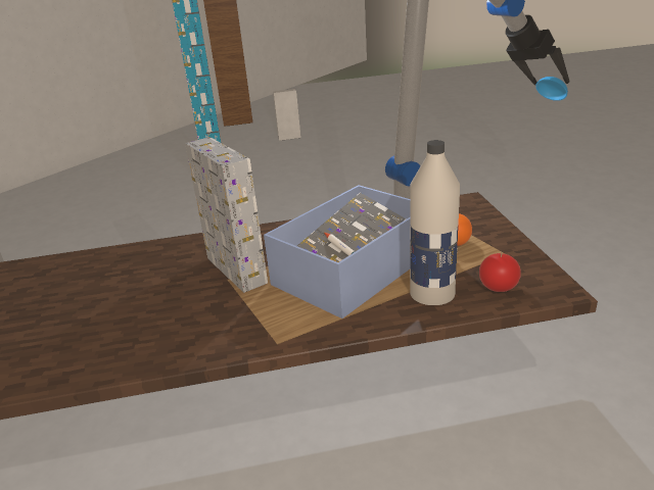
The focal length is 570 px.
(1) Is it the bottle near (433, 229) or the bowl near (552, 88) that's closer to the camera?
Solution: The bottle is the nearer one.
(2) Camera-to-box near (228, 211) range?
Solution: 1090mm, roughly.
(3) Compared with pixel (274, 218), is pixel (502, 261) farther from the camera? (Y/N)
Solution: N.
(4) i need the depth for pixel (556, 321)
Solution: Somewhere near 2032mm.
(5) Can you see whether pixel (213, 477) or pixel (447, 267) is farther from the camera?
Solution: Pixel (213, 477) is the more distant one.
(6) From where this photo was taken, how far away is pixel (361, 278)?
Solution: Pixel (361, 278) sits about 1081mm away.
